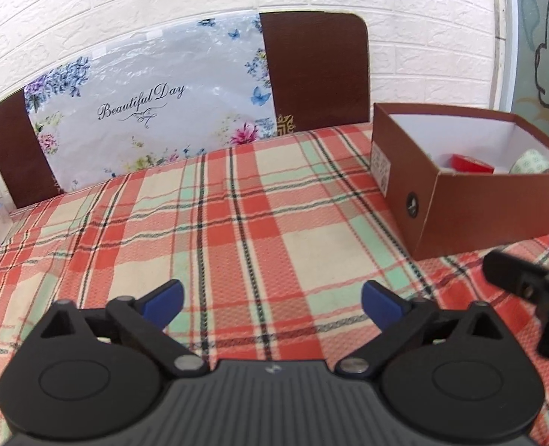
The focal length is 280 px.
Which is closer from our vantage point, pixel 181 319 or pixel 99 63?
pixel 181 319

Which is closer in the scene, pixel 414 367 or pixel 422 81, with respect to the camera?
pixel 414 367

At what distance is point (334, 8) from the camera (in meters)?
0.412

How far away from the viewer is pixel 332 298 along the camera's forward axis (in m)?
0.235

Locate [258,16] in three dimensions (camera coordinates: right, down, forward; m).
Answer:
(-0.026, -0.353, 0.384)

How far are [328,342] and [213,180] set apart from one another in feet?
0.957

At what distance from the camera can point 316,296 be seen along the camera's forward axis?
24.0 centimetres

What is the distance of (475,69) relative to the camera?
0.536 meters

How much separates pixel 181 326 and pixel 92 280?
0.142 m

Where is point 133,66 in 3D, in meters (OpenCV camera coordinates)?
(-0.242, -0.268, 0.381)

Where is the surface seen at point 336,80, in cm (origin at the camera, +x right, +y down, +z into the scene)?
(12.0, -27.4, 48.2)

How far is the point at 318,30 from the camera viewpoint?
419 millimetres

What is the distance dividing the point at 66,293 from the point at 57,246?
0.110 m

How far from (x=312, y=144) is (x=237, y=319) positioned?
0.332 metres

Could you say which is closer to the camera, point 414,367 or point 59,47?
point 414,367

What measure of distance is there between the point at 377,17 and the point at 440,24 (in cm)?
19.0

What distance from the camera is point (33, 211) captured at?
425 millimetres

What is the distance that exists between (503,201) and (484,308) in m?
0.204

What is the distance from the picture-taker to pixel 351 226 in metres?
0.308

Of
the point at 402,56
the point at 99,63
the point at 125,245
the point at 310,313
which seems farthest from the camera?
the point at 402,56

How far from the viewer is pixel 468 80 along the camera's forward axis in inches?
21.82

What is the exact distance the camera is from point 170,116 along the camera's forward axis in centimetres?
45.2

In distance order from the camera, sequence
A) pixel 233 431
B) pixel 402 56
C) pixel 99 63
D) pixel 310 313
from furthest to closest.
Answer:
pixel 402 56 → pixel 99 63 → pixel 310 313 → pixel 233 431
